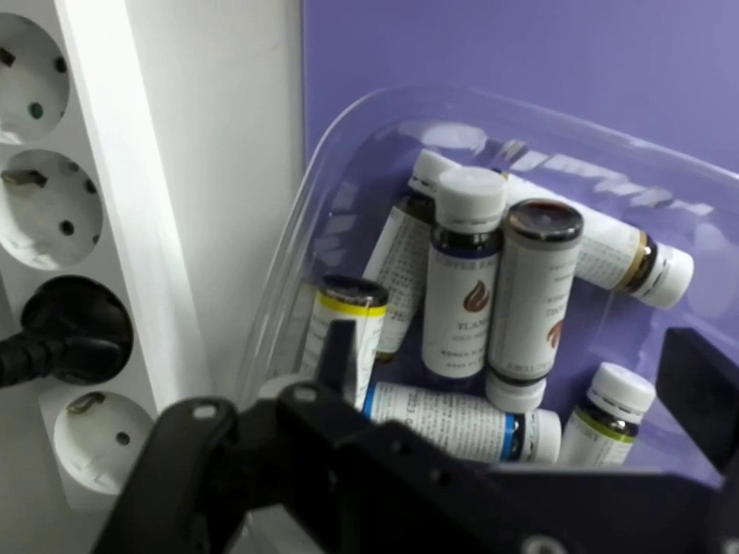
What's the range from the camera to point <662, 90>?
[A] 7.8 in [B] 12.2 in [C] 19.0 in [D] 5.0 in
[A]
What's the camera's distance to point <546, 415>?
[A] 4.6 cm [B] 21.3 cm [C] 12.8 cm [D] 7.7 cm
[B]
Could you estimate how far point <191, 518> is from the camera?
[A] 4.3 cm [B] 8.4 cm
[B]
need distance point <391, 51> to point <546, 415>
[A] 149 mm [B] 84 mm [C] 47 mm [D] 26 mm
[A]
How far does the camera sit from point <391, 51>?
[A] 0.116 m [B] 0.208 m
[B]
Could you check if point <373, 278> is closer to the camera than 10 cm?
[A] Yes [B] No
[B]
